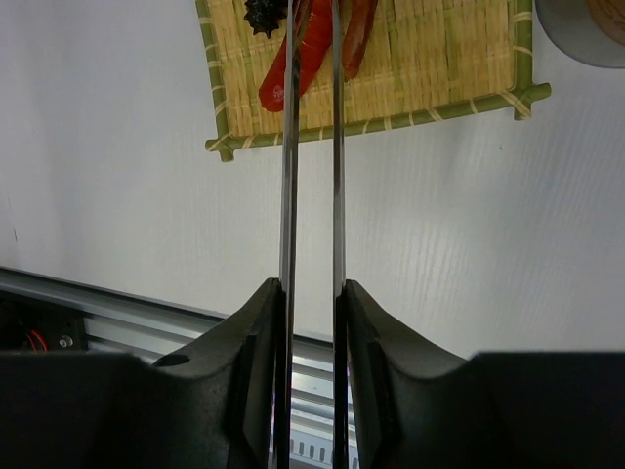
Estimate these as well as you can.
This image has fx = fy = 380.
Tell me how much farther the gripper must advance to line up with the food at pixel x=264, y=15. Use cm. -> 18.8 cm
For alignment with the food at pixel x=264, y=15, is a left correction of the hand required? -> Yes
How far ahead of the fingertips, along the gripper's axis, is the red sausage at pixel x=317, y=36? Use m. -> 0.167 m
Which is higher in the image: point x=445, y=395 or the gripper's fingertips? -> The gripper's fingertips
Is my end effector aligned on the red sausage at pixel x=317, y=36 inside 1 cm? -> No
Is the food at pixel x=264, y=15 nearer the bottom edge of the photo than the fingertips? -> No
